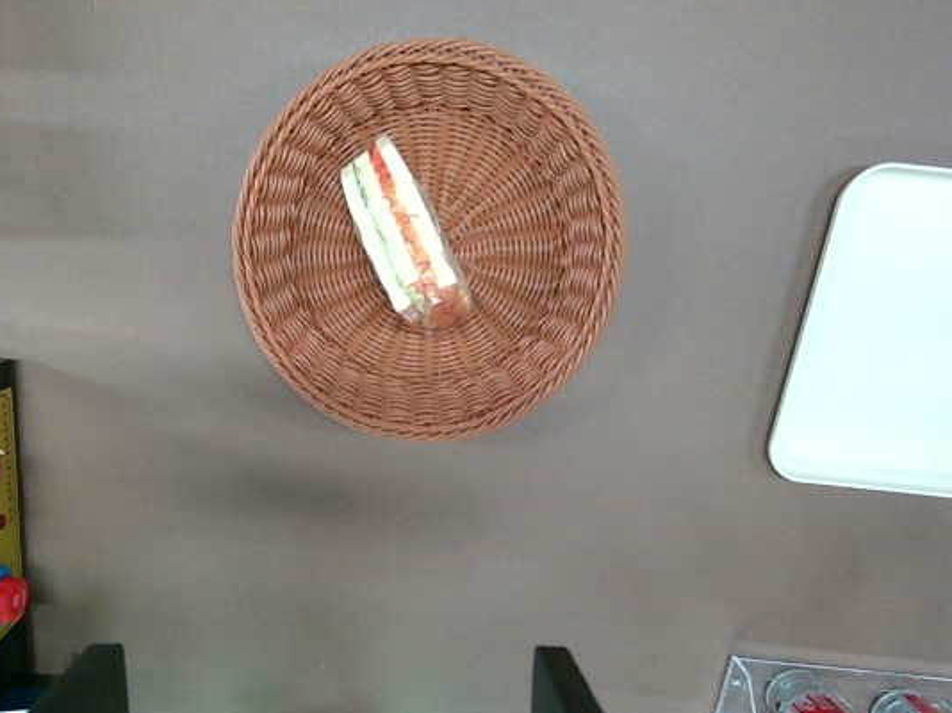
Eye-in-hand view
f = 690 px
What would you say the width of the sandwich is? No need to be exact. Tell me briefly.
Close to 53 millimetres.
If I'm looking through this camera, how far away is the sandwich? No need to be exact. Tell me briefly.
Roughly 467 millimetres from the viewpoint.
